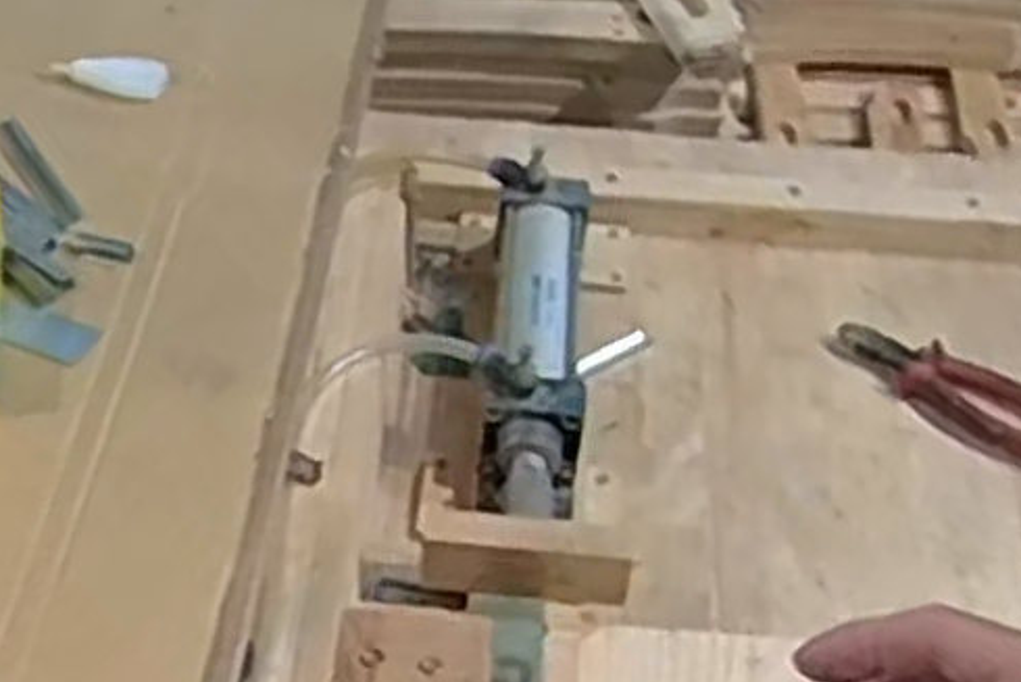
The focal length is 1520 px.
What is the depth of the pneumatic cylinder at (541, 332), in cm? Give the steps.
Edges: (536, 149), (527, 515)
Real span ≈ 23.5 cm
Apparent span = √((536 - 527)² + (515 - 149)²) = 366 px
Depth = focal length · real span / apparent span = 1520 · 23.5 / 366 = 97.6 cm
